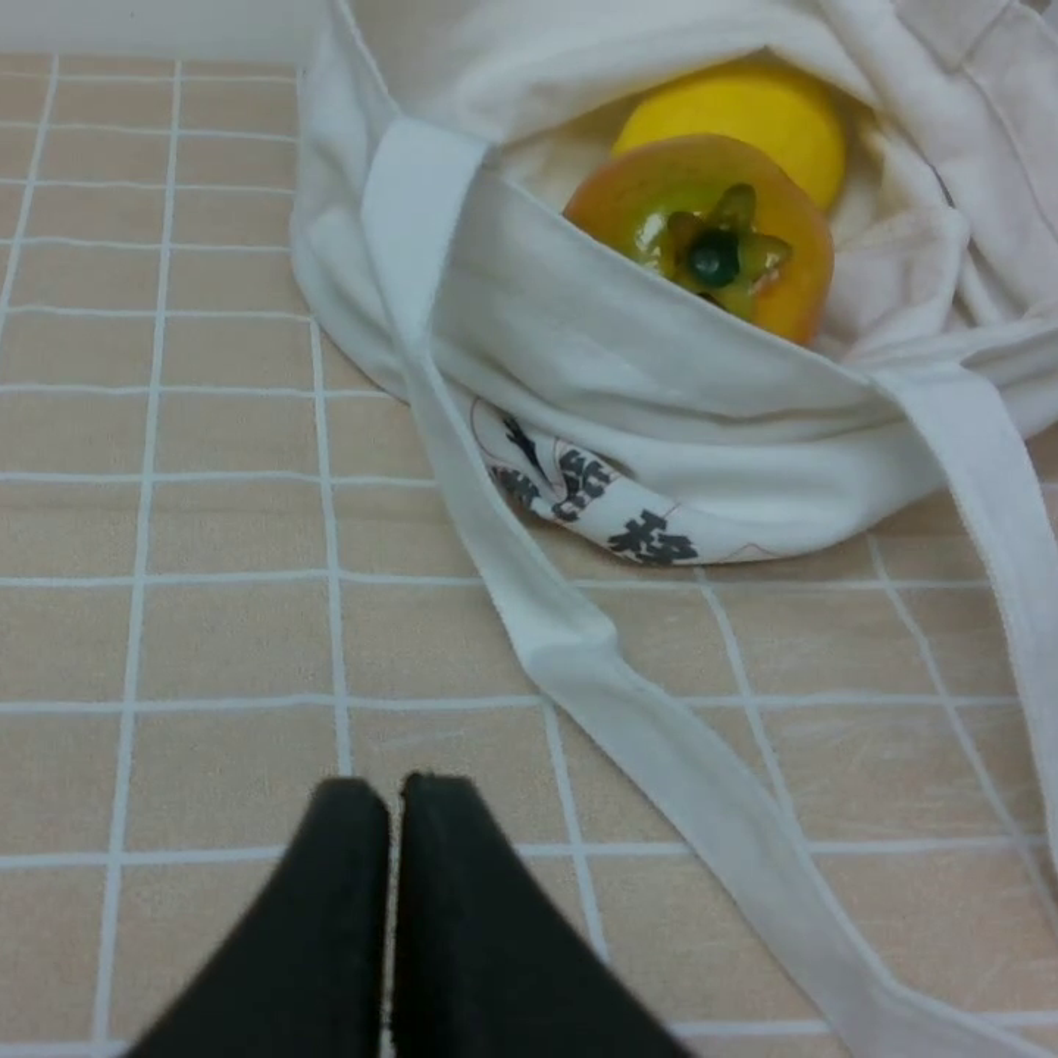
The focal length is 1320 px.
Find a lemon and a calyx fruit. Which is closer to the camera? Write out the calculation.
Lemon: at (738, 109), depth ≈ 40.1 cm
Calyx fruit: at (701, 237), depth ≈ 33.2 cm
Depths: 33.2 < 40.1
Answer: calyx fruit
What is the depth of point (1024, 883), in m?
0.283
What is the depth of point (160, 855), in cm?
27.2
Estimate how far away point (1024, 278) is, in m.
0.369
